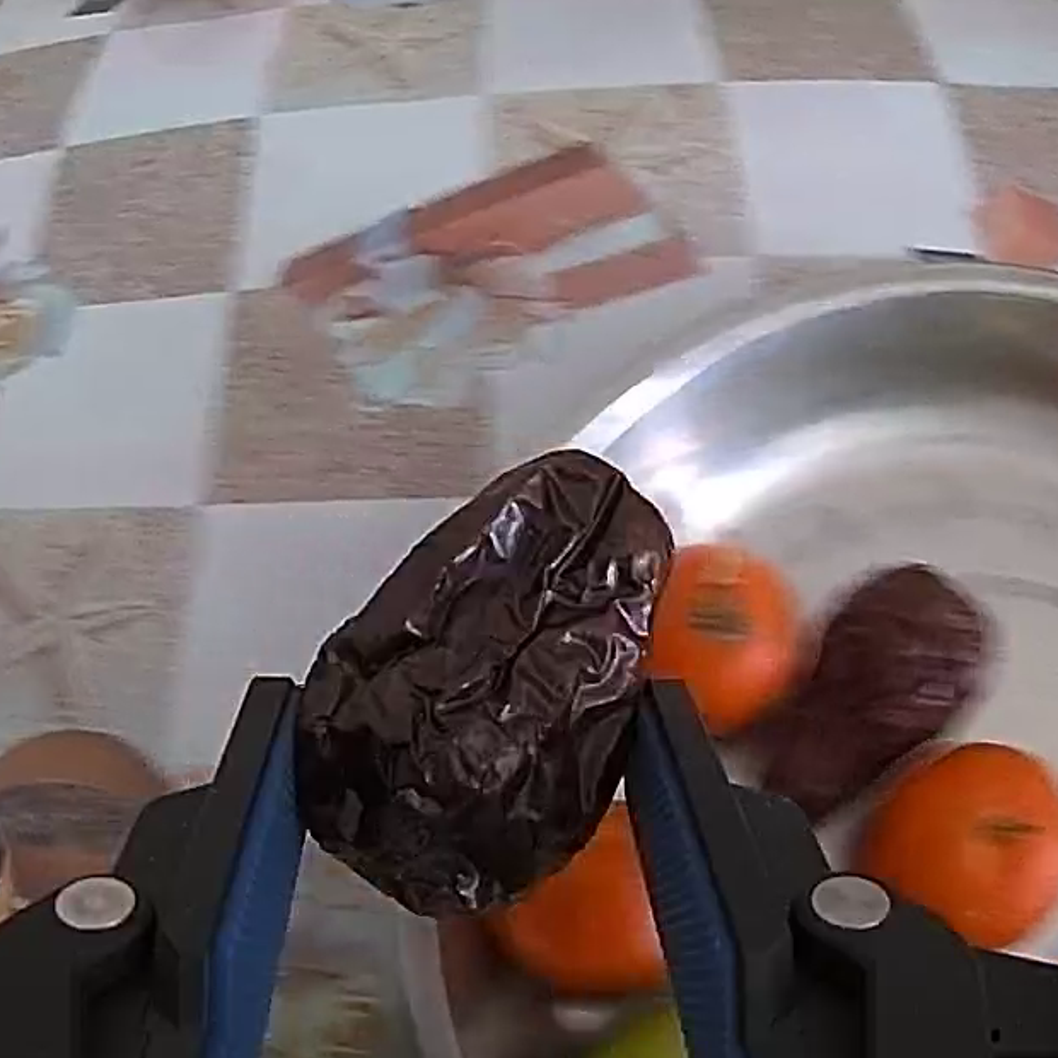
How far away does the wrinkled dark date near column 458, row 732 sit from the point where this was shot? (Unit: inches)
Roughly 4.1 inches from the viewpoint.

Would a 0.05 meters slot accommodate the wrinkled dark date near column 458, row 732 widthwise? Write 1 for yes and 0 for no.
1

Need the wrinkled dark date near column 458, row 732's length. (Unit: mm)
Around 52 millimeters long.

